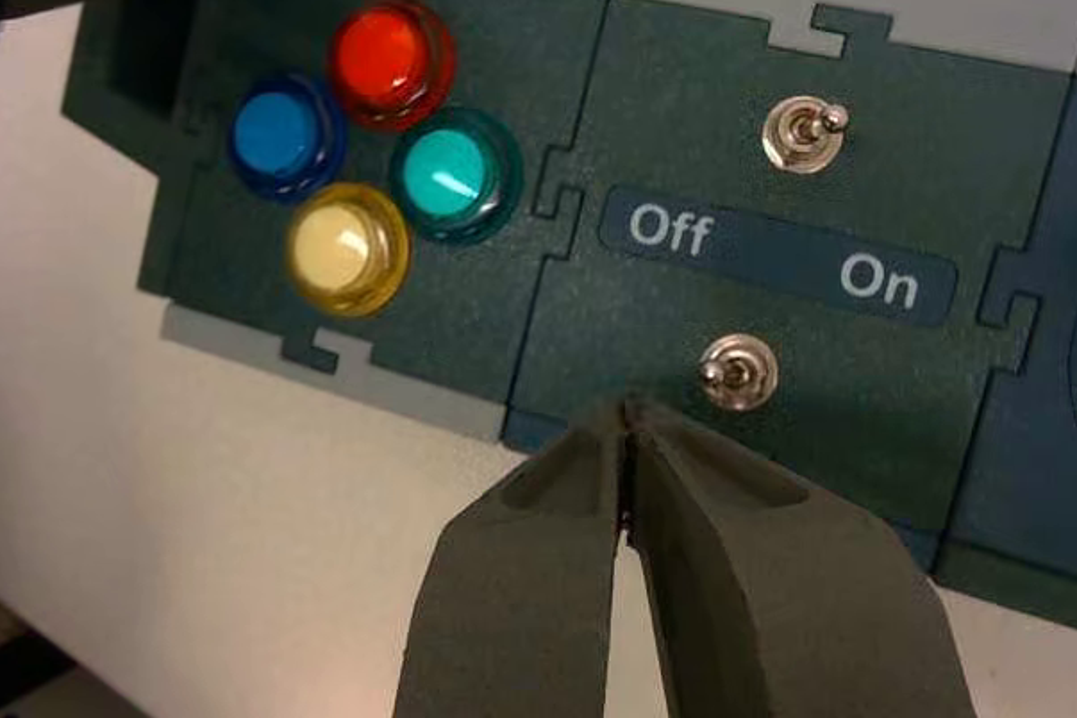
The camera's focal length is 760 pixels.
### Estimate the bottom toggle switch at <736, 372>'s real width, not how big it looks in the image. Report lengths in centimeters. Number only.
1.8

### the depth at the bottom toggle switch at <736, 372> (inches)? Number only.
6.6

